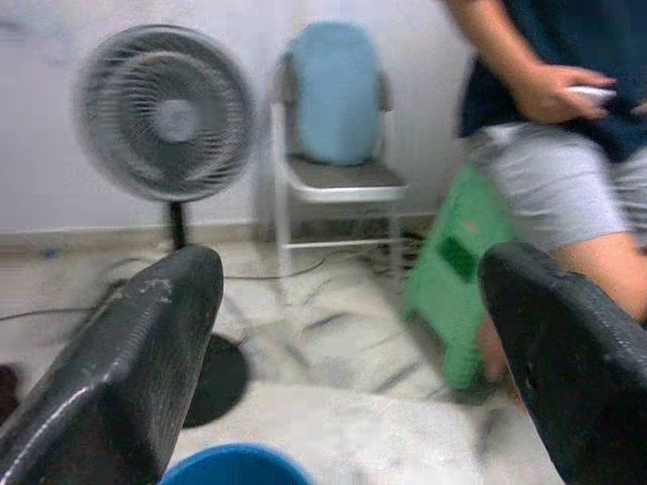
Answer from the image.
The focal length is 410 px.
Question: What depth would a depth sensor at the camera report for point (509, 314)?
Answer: 87 mm

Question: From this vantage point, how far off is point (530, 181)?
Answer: 767 mm

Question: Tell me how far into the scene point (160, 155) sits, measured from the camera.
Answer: 628 mm

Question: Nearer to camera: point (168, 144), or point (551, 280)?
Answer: point (551, 280)

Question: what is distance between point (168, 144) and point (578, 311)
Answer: 648 mm

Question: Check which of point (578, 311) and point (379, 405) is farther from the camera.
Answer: point (379, 405)

